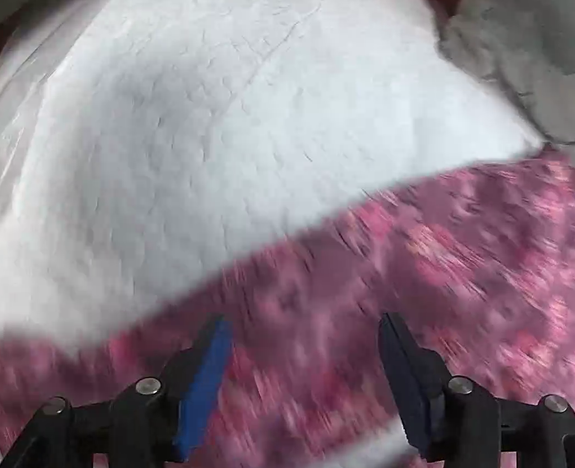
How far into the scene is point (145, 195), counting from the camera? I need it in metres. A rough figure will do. It's 0.18m away.
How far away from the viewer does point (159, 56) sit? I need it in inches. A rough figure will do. Roughly 8in from the viewpoint.
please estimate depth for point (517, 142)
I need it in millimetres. 296mm, roughly.
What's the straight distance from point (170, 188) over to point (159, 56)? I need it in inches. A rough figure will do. Straight line: 4in.
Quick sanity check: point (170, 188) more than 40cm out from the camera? No
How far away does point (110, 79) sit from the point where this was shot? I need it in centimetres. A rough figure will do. Close to 19cm.
